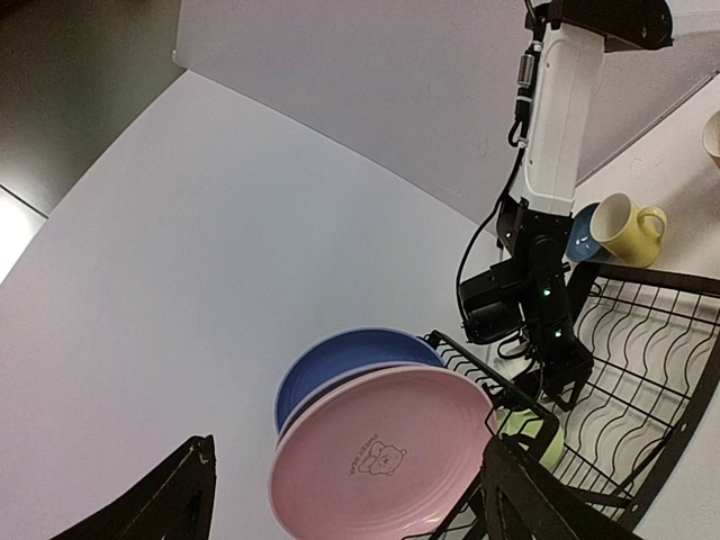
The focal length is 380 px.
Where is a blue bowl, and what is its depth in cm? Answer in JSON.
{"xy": [349, 351], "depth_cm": 37.7}
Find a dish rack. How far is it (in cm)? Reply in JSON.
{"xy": [648, 325], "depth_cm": 39.4}
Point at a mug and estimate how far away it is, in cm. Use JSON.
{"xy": [628, 227], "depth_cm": 41.2}
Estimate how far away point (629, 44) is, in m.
0.233
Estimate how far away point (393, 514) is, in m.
0.303
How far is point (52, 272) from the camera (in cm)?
52.7
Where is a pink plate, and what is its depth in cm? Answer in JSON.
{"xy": [378, 460], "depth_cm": 29.5}
